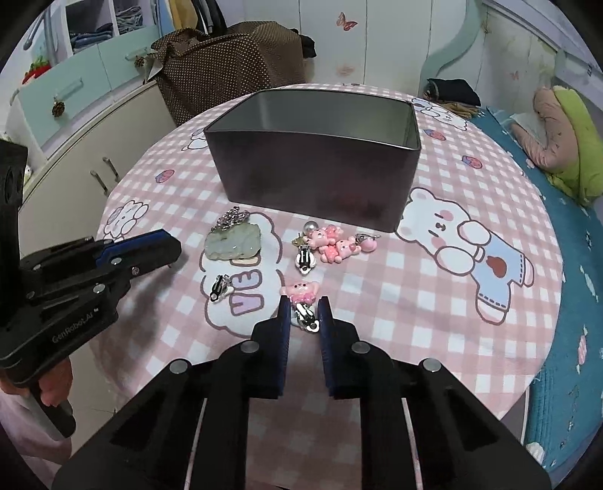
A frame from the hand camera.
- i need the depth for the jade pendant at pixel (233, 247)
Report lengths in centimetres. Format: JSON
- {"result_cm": 15.5}
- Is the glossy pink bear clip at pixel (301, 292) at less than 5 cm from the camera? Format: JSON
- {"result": false}
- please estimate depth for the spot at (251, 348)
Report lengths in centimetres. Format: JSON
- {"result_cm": 7.1}
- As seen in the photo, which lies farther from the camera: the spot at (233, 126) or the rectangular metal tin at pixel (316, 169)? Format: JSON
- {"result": "spot at (233, 126)"}
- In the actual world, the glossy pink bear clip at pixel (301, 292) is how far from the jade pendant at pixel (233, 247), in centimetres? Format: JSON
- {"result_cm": 5.7}
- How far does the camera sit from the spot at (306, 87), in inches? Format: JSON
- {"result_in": 15.3}
